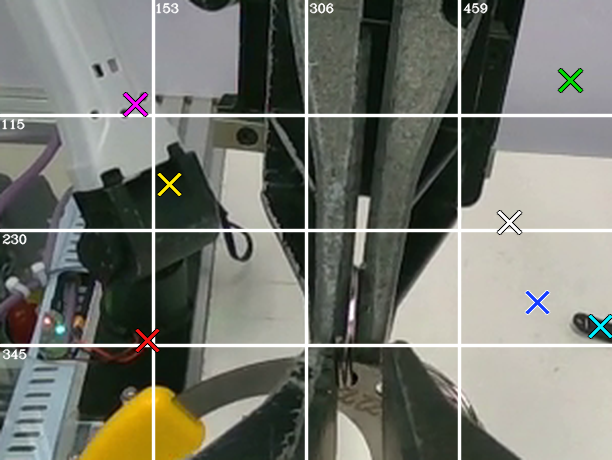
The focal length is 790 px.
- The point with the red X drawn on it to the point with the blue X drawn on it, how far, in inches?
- 12.6 inches
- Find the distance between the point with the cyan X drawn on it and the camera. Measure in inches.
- 24.7 inches
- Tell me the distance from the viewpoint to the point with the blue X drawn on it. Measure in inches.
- 25.8 inches
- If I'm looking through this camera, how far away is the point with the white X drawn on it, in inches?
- 28.8 inches
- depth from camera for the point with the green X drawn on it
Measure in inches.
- 32.8 inches
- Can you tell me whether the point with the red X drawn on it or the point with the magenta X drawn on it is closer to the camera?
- the point with the magenta X drawn on it
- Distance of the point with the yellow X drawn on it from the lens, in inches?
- 20.5 inches
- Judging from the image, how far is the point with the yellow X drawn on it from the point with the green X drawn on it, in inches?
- 19.7 inches
